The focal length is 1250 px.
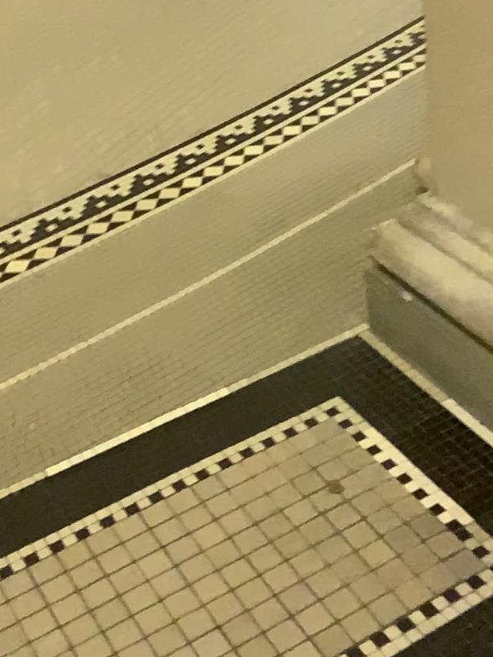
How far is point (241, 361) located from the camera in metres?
2.23

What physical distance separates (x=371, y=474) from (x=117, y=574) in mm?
403

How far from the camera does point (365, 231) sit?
251cm

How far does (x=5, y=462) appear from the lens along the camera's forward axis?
6.86 feet

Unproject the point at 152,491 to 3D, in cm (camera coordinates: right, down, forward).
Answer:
(-14, 25, 199)

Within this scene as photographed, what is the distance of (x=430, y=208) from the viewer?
2095 millimetres

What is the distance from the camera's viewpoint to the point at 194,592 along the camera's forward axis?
71.2 inches

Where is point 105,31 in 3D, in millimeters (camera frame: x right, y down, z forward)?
(-418, -871, 3631)

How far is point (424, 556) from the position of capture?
5.90ft

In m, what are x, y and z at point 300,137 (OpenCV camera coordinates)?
(0.13, -0.45, 2.92)

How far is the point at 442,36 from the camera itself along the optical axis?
1.84 meters

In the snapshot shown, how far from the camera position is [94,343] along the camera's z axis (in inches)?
91.6

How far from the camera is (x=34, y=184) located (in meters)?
2.88
